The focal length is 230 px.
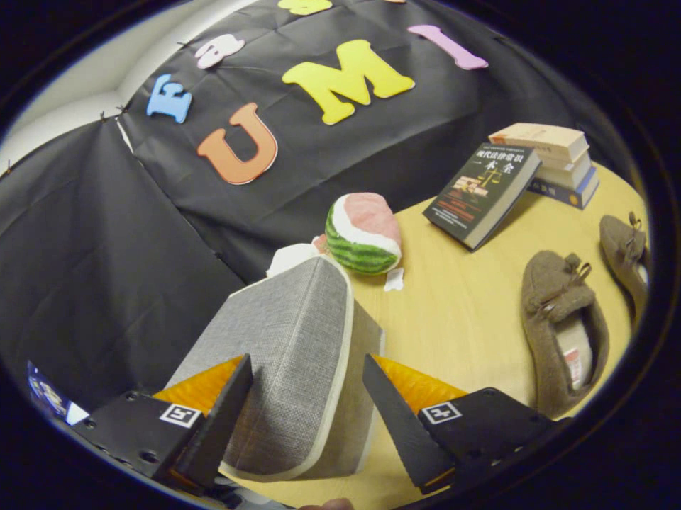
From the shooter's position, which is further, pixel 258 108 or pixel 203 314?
pixel 203 314

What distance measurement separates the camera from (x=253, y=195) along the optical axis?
0.81m

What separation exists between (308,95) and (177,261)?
91.2 cm

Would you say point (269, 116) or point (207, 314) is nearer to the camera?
point (269, 116)

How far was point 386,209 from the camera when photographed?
49.3 cm

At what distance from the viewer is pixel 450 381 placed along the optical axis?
204 millimetres

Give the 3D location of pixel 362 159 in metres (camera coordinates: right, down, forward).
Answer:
(0.076, -0.350, 0.669)

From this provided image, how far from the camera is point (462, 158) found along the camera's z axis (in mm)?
600

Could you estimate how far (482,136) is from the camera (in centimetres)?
53.8

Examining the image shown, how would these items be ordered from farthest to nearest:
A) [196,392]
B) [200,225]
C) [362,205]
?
[200,225]
[362,205]
[196,392]

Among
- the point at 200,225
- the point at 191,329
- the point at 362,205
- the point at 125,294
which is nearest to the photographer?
the point at 362,205

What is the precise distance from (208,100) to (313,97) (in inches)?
17.74

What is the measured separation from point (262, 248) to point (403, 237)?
2.050 ft

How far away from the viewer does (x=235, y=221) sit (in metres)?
0.86

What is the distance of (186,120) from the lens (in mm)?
638

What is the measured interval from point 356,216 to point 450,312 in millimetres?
265

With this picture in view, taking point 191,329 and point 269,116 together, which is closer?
point 269,116

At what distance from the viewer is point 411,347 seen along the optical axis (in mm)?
285

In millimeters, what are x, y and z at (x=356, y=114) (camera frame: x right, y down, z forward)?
(67, -510, 590)

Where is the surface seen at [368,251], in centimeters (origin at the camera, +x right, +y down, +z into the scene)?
(4.9, -0.8, 39.8)

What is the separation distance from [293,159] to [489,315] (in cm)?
75.1

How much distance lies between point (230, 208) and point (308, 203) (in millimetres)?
338

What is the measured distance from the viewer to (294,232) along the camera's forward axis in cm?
86.5
